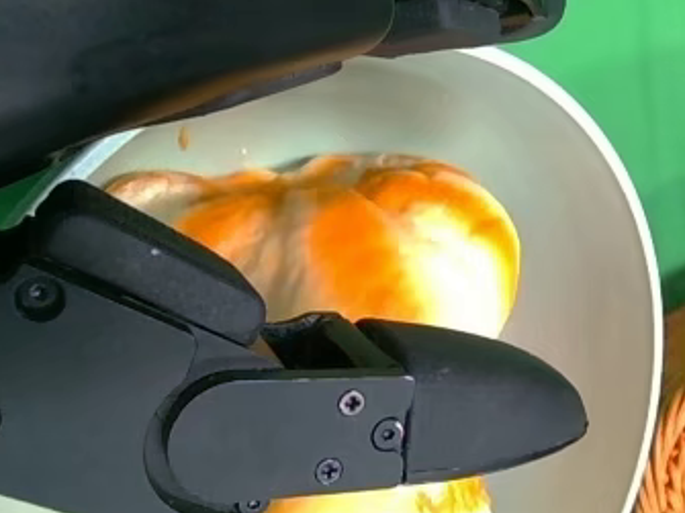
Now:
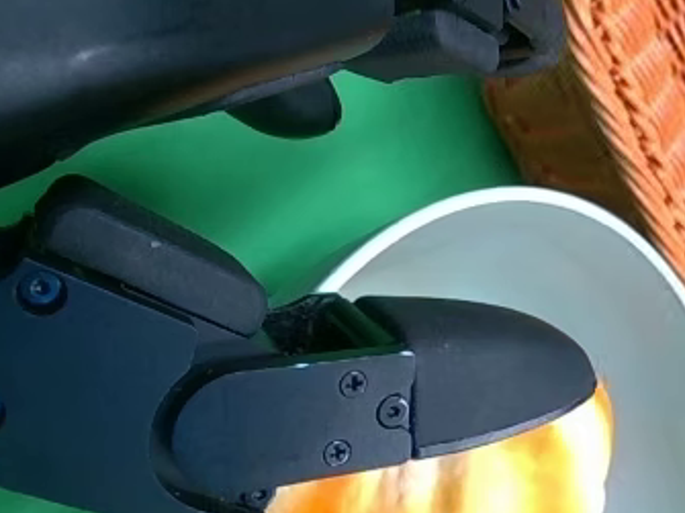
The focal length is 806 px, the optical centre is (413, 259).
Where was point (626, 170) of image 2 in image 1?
out of view
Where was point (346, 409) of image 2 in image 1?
moved
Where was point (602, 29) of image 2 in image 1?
[670, 478]
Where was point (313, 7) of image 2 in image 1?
on the gripper
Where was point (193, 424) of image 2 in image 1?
on the gripper
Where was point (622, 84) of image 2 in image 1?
out of view
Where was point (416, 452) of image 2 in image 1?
on the gripper
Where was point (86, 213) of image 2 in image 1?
on the gripper
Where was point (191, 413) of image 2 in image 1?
on the gripper
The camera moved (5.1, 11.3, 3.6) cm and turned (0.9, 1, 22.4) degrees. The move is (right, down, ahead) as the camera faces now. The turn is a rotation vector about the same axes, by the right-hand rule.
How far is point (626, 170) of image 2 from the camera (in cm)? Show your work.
In image 1: out of view, so can't triangulate
Depth ~ 25.8 cm
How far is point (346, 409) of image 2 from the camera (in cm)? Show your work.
In image 1: it moved, so can't triangulate
Depth ~ 10.3 cm
